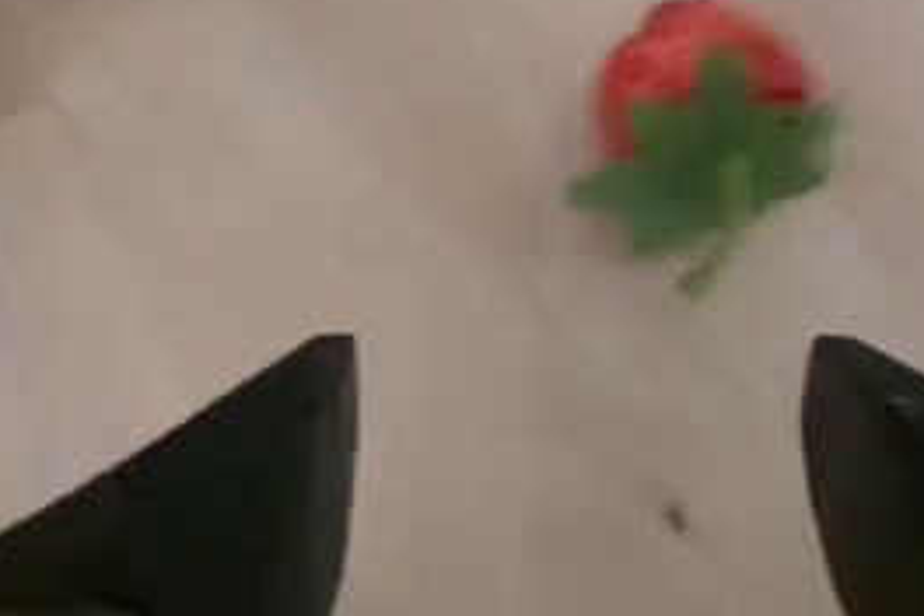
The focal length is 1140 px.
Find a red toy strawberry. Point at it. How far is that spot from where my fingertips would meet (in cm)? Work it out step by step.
Where the fingertips would meet: pixel (581, 396), depth ≈ 11.0 cm
Red toy strawberry: pixel (719, 127), depth ≈ 15.1 cm
Ahead = object depth − fingertip depth = 15.1 − 11.0 = 4.1 cm
Right of the fingertips ≈ 2.2 cm
Down from the fingertips ≈ -2.8 cm
Straight-line distance = √(ahead² + right² + down²) = √(4.1² + 2.2² + (-2.8)²) = 5.4 cm
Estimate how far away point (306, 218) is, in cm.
17.8
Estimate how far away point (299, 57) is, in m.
0.19
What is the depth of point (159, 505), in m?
0.07
